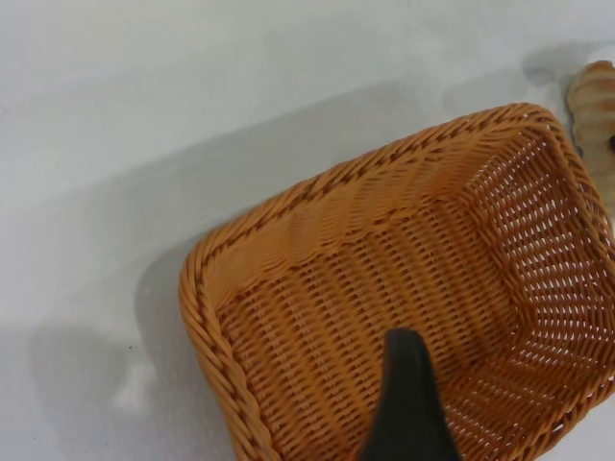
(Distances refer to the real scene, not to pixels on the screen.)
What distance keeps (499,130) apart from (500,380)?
175 millimetres

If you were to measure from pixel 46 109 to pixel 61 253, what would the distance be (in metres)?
0.090

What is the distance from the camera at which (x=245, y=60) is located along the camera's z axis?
0.430 meters

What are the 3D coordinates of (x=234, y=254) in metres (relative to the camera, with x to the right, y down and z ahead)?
(-0.042, 0.009, 0.313)

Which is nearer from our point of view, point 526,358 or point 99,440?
point 99,440

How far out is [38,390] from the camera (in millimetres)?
335

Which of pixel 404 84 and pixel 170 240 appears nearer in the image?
pixel 170 240

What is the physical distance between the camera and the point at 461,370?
43.3 cm

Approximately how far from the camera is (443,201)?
0.458 metres

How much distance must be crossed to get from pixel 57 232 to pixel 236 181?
0.391 feet

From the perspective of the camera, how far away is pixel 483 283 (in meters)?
0.452

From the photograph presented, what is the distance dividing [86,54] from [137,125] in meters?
0.055

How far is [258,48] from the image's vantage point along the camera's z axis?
43.6 cm

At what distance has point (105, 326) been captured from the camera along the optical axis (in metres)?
0.356

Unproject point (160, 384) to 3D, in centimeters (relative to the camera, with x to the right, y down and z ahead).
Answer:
(-9.4, 9.0, 36.2)

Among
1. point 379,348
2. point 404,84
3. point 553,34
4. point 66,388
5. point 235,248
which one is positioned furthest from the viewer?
point 553,34

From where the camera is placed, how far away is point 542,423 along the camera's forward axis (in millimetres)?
363

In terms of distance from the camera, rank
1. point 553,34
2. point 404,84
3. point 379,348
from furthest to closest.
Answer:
point 553,34 → point 404,84 → point 379,348

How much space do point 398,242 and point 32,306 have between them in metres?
0.246

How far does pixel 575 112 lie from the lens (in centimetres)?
53.6

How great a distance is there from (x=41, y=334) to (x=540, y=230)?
33.8 centimetres

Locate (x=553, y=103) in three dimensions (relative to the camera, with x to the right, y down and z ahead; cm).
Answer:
(21.9, -12.3, 54.5)
